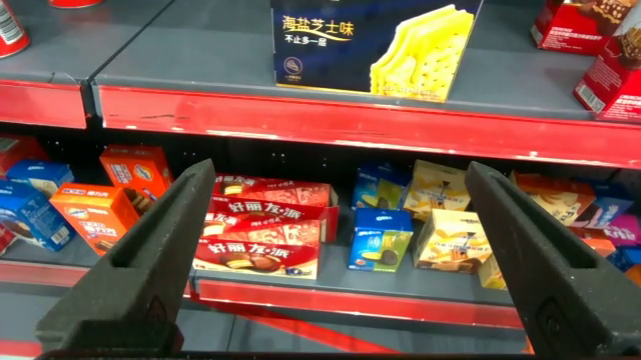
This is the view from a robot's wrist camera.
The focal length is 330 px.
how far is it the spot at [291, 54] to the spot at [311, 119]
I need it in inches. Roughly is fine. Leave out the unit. 2
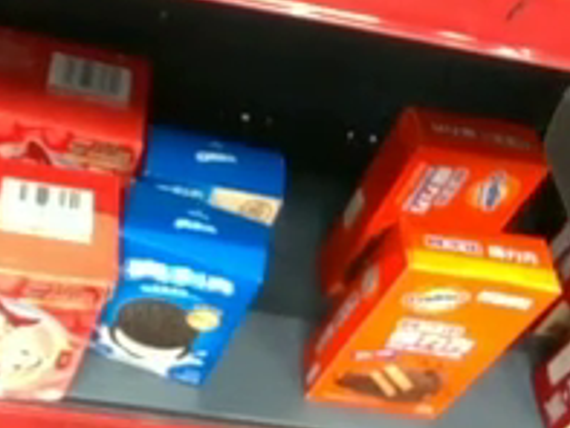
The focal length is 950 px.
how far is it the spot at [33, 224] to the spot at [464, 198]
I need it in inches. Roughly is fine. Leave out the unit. 12
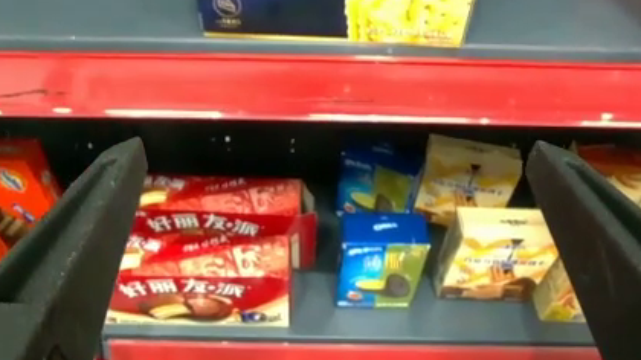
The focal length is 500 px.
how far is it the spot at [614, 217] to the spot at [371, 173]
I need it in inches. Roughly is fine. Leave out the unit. 20
